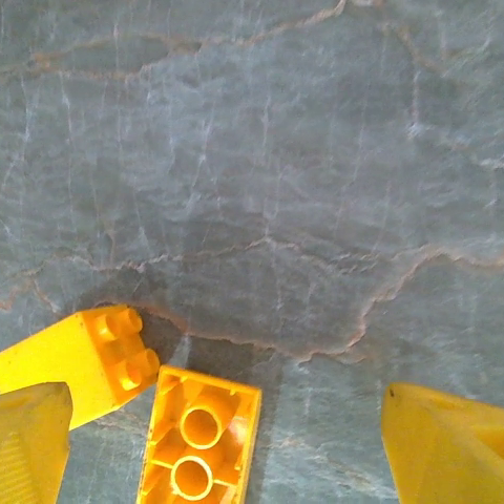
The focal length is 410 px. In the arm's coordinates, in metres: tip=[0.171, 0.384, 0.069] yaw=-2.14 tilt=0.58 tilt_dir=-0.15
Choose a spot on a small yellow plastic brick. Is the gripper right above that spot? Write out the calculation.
Small yellow plastic brick: pixel (93, 351)
Going straight down, the gripper lands at: (265, 359)
Error right in the image: about -0.046 m
Error up in the image: about 0.006 m
Image right, in the arm's axes = (cos(yaw), sin(yaw)) = (cos(-2.14), sin(-2.14)) = (-0.539, -0.842)
Image up, in the arm's axes = (-sin(yaw), cos(yaw)) = (0.842, -0.539)
Move = error right * image right + error up * image up = -0.046 * (-0.539, -0.842) + 0.006 * (0.842, -0.539) = (0.030, 0.035) m
Goal = tip + move = (0.171, 0.384) + (0.030, 0.035) = (0.201, 0.419) m
Length of the move = sqrt(0.030^2 + 0.035^2) = 0.046 m
Lined up (within 0.02 m)? 0.046 >= 0.02, so no
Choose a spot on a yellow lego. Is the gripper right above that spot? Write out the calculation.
Yellow lego: pixel (204, 422)
Going straight down, the gripper lands at: (265, 359)
Error right in the image: about -0.017 m
Error up in the image: about -0.018 m
Image right, in the arm's axes = (cos(yaw), sin(yaw)) = (cos(-2.14), sin(-2.14)) = (-0.539, -0.842)
Image up, in the arm's axes = (-sin(yaw), cos(yaw)) = (0.842, -0.539)
Move = error right * image right + error up * image up = -0.017 * (-0.539, -0.842) + (-0.018) * (0.842, -0.539) = (-0.006, 0.024) m
Goal = tip + move = (0.171, 0.384) + (-0.006, 0.024) = (0.165, 0.408) m
Length of the move = sqrt((-0.006)^2 + 0.024^2) = 0.025 m
Lined up (within 0.02 m)? 0.025 >= 0.02, so no
